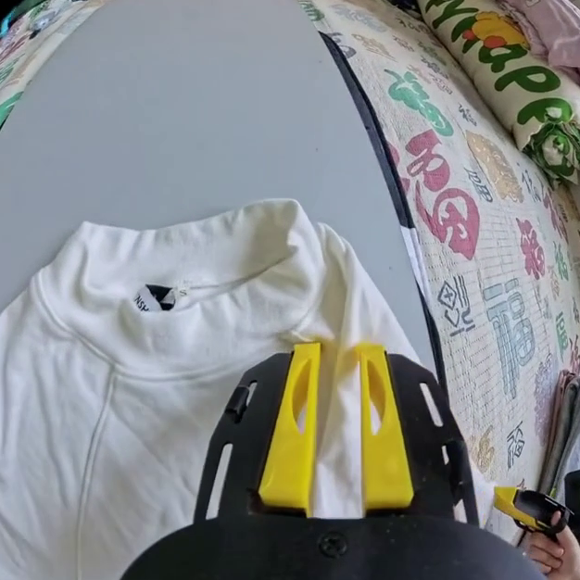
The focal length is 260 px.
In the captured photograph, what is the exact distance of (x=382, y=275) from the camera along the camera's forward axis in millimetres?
241

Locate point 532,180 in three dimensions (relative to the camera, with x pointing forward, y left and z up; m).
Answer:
(0.575, -0.740, 0.409)

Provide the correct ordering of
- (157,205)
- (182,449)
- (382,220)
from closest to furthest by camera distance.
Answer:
(182,449), (157,205), (382,220)

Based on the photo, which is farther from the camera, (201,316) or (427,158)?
(427,158)

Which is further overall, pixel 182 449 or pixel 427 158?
pixel 427 158

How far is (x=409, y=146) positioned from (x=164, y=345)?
1.281 feet

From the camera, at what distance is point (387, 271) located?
246mm

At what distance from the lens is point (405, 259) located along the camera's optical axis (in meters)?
0.260

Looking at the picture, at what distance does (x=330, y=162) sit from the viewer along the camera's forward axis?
266 mm

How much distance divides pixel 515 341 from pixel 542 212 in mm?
548

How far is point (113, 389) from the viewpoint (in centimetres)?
15.0

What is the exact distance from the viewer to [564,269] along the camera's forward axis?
1.692 feet

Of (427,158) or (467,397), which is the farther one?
(427,158)

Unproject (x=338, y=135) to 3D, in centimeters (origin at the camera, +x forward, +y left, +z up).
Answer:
(28.3, -4.8, 18.4)

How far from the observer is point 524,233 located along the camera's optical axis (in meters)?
0.424

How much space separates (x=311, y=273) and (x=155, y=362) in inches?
4.95

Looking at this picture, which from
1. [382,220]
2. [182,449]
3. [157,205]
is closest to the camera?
[182,449]

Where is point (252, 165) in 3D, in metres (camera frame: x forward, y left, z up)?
(0.236, 0.038, 0.116)

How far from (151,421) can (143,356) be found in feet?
0.142

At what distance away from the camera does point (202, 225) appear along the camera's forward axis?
0.193m

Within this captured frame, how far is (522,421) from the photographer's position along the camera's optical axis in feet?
0.912

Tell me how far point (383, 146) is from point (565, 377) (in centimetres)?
63.5

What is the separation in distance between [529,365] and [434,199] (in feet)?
1.102
